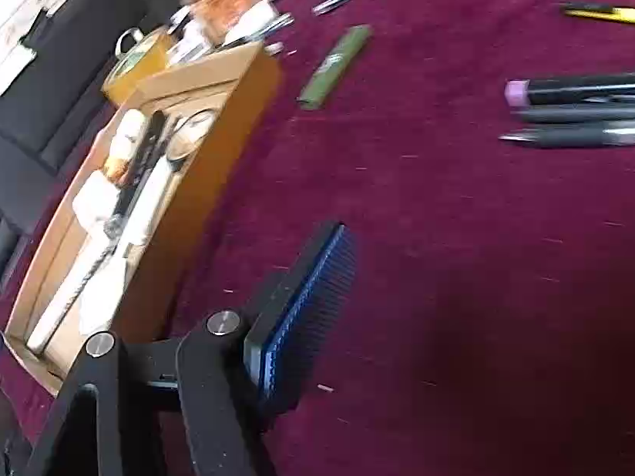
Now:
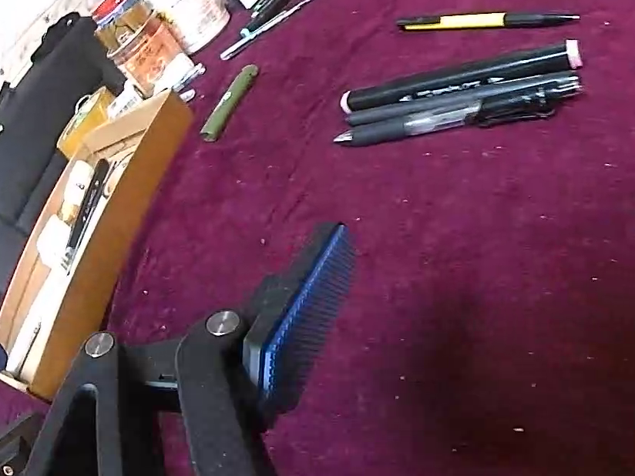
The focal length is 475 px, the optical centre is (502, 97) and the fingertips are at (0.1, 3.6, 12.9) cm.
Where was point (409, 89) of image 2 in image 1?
[602, 90]
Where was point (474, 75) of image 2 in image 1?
out of view
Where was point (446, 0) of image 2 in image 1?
out of view
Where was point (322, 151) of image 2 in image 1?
[483, 146]
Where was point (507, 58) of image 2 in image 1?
out of view
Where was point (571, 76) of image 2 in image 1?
out of view
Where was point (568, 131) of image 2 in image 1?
out of view
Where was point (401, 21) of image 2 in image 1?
[562, 3]
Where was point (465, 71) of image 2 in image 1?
out of view
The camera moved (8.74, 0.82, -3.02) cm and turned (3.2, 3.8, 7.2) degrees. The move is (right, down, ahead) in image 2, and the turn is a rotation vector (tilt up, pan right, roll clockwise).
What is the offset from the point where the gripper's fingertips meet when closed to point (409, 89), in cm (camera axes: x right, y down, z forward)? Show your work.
Same point in image 1: (602, 90)
Lens distortion: small
Without the rotation = (602, 90) rotated by (-3.2, -3.8, -7.2) degrees = (570, 106)
Disparity in x = 570 − 409 = 161 px
Pixels from centre = 570 − 502 = 68 px
Depth = (focal length × move right − pixels from centre × move ahead) / disparity = (475 × 8.74 − 68 × (-3.02)) / 161 = (4151.5 − (-205.36)) / 161 = 4356.86 / 161 = 27.1 cm
Right of the camera = (x − centre x) × depth / focal length = (409 − 502) × 27.1 / 475 = -5.3 cm
Down from the camera = (y − centre y) × depth / focal length = (89 − 97) × 27.1 / 475 = -0.5 cm
Offset = (right, down, depth) − fingertips = (-5.3, -0.5, 27.1) − (0.1, 3.6, 12.9) = (-5.4, -4.1, 14.2) cm
Is that point where the fingertips would close? no
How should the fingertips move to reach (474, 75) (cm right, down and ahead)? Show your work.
Same point in image 1: out of view, so can't triangulate
Depth by eye ≈ 25.5 cm
Right of the camera = (x − centre x) × depth / focal length = (474 − 502) × 25.5 / 475 = -1.5 cm
Down from the camera = (y − centre y) × depth / focal length = (75 − 97) × 25.5 / 475 = -1.2 cm
Offset = (right, down, depth) − fingertips = (-1.5, -1.2, 25.5) − (0.1, 3.6, 12.9) = (-1.6, -4.8, 12.6) cm
Is that point where the fingertips would close? no
